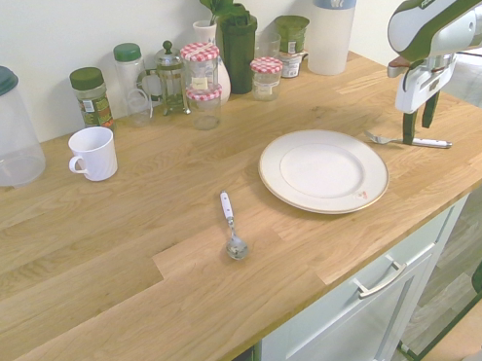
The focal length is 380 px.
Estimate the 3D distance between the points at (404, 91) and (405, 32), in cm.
15.4
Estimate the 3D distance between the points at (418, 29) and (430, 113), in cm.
32.9
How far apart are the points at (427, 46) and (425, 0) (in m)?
0.07
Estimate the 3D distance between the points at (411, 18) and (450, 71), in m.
0.30
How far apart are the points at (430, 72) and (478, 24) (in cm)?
15.8
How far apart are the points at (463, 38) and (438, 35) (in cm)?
5.5
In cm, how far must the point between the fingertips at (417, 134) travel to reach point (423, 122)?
4.2
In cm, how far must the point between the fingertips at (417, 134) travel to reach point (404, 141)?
4.8
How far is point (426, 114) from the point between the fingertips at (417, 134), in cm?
5.3
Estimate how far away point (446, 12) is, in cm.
53.4
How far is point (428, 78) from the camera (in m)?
0.76
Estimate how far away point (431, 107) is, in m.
0.85
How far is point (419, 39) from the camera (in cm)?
59.6
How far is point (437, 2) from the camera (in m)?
0.55
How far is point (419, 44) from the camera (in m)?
0.60
